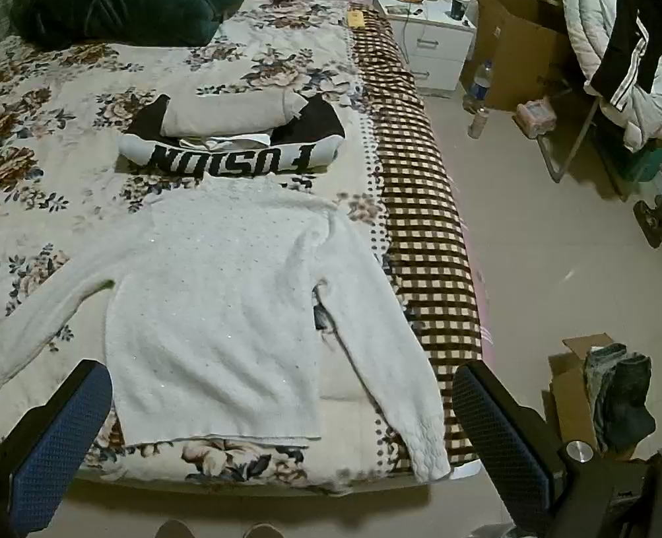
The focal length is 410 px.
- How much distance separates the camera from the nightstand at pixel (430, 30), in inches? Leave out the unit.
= 63.2
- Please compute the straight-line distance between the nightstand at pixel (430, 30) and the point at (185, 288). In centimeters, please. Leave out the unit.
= 160.6
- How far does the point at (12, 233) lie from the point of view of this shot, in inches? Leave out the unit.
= 29.2
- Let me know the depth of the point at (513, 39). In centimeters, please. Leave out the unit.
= 156.0
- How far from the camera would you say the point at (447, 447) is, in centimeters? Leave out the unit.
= 67.1
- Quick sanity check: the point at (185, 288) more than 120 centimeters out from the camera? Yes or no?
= no
